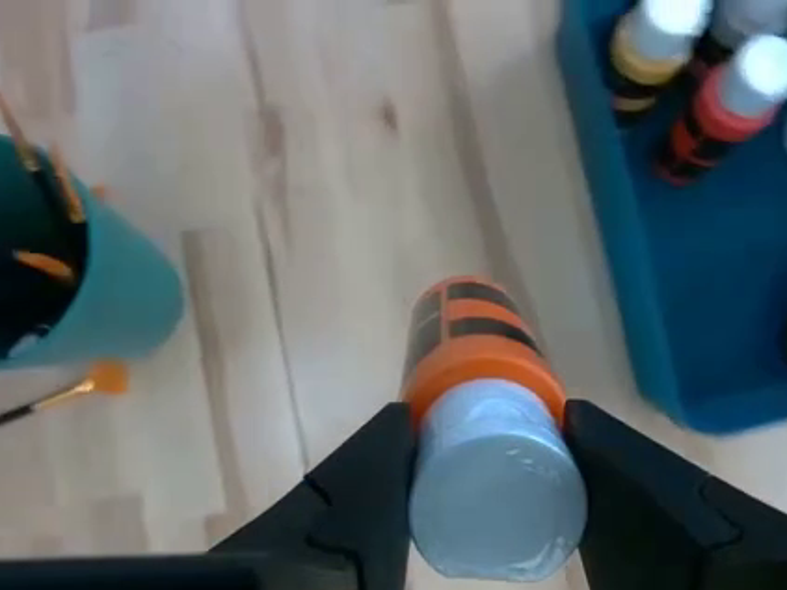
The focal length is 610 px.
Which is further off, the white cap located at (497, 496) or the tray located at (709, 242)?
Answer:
the tray
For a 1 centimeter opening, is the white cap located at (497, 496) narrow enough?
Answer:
no
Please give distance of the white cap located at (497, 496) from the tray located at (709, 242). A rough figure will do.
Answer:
31 centimeters
